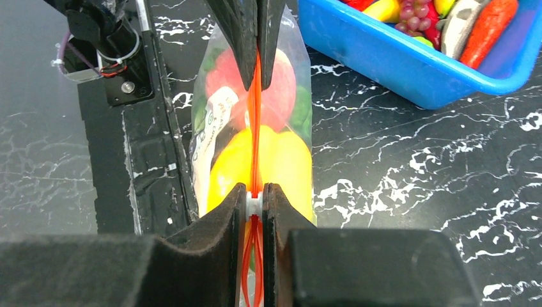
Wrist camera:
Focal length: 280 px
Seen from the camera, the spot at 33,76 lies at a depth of forty-three centimetres.
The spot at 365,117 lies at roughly forty-two centimetres from the camera.
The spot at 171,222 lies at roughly thirty-seven centimetres from the camera.
